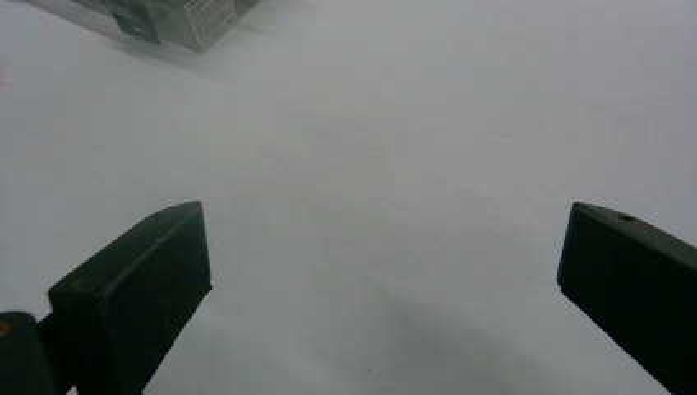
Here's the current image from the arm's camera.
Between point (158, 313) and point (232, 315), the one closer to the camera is point (158, 313).
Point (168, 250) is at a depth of 3 in.
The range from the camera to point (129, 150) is 7 in.
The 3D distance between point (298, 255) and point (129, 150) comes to 4 in.
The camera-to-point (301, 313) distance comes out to 6 in.
